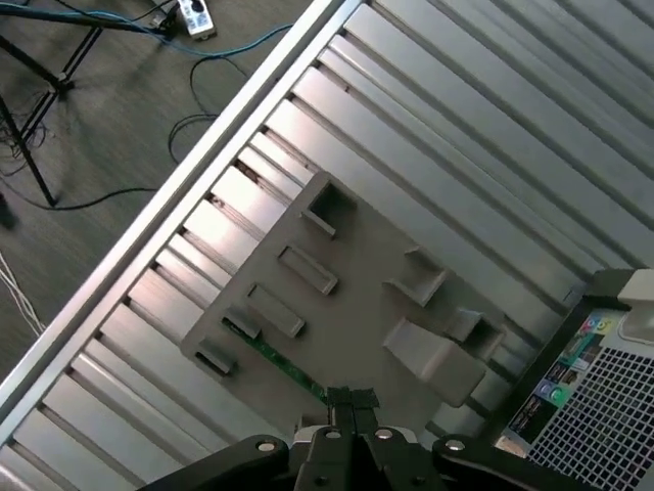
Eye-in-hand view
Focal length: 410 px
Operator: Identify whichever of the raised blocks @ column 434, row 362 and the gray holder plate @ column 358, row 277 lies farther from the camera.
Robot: The gray holder plate.
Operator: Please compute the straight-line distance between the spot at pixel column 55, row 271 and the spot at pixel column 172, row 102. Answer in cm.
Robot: 60.1 cm.
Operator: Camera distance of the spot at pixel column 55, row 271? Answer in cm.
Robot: 117.0 cm.
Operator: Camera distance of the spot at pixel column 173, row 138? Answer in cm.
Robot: 119.1 cm.
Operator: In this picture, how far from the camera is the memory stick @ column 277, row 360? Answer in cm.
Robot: 33.8 cm.
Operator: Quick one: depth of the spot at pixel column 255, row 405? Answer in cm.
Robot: 35.5 cm.
